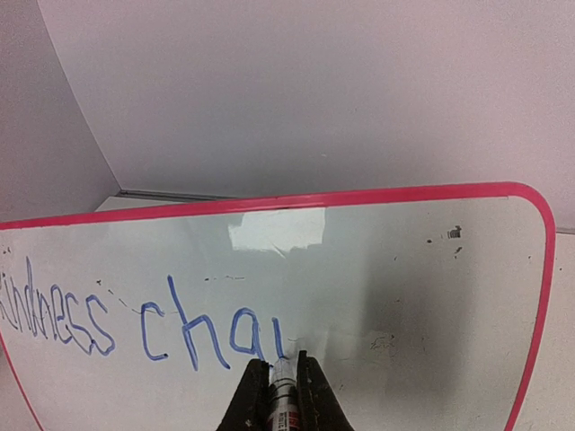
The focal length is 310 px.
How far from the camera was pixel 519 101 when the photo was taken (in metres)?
0.310

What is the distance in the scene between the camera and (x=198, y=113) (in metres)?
0.548

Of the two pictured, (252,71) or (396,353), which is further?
(252,71)

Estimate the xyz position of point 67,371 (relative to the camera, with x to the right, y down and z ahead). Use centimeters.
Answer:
(-17.0, 12.4, 18.6)

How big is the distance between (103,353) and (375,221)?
190mm

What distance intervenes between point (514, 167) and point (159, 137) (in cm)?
68.1

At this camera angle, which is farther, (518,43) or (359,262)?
(518,43)

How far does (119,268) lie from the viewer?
161mm

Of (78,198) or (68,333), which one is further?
(78,198)

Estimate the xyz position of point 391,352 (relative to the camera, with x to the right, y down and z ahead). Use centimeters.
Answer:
(5.4, 6.6, 13.4)

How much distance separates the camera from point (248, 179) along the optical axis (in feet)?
2.021

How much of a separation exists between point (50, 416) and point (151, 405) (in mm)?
164

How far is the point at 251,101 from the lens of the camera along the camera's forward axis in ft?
1.608

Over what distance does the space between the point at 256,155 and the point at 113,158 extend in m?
0.460

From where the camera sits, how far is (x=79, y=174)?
0.701m

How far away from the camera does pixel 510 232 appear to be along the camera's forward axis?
0.384 ft

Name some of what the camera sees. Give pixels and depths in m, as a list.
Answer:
- marker (285, 395): 0.070 m

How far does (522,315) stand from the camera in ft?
0.386
